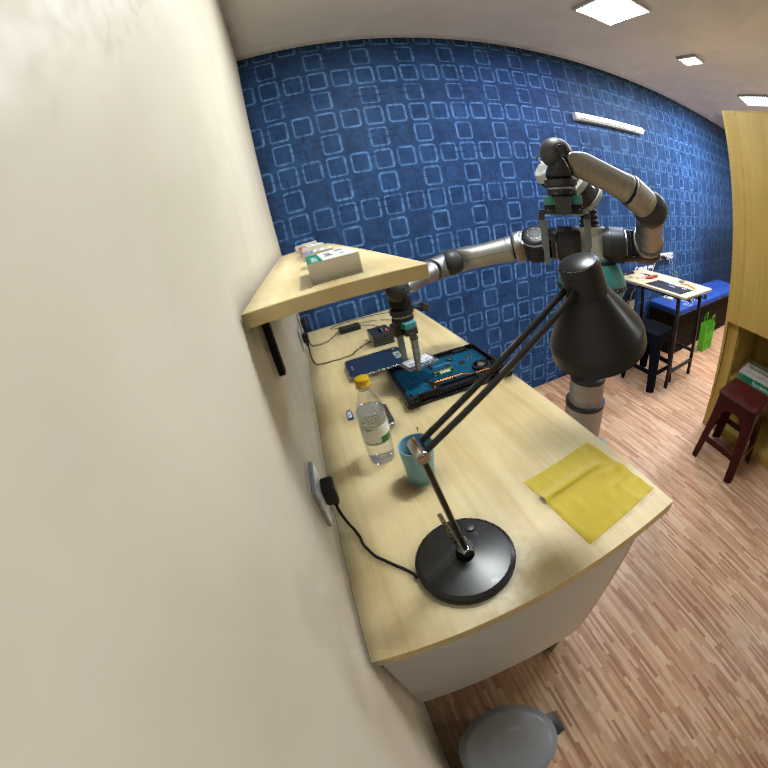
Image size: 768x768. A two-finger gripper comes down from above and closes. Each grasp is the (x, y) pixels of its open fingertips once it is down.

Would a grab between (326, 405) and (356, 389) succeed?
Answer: No

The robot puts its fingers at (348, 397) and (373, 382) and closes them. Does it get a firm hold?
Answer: Yes

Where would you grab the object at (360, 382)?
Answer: [[352, 394], [376, 387]]

